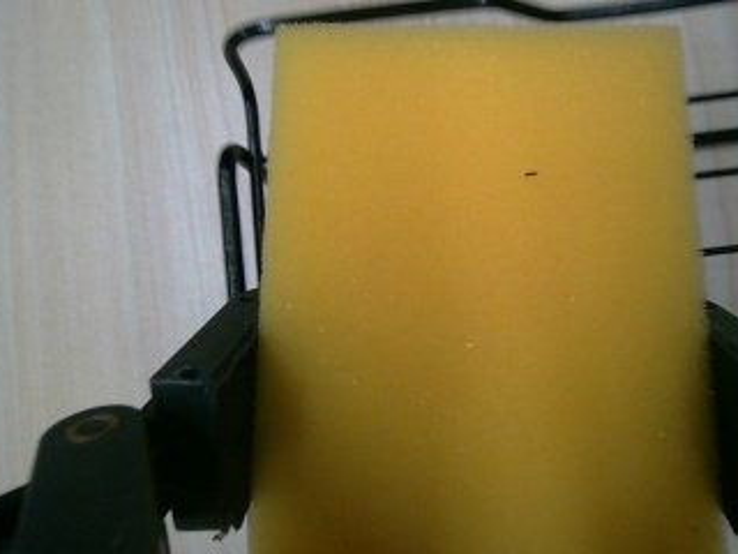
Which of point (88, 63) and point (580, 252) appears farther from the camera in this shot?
point (88, 63)

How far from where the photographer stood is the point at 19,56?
0.177 meters

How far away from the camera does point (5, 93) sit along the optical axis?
0.177 m

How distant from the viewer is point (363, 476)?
0.212 feet

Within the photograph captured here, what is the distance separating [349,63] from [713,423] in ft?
0.233

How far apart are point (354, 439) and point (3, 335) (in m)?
0.158

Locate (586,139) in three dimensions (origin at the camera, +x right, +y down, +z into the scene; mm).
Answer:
(30, -19, 67)

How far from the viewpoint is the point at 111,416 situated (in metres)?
0.063

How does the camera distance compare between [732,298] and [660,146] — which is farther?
[732,298]

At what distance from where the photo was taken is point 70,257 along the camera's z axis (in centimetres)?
17.1

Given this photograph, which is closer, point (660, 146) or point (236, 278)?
point (660, 146)

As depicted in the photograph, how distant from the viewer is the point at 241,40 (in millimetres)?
166

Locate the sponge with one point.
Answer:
(476, 303)

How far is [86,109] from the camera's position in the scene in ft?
0.567

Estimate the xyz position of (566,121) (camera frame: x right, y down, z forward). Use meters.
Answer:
(0.027, -0.022, 0.067)

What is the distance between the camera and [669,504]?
6.1cm

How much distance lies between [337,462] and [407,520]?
0.011 metres

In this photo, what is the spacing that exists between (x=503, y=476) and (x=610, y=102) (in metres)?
0.053
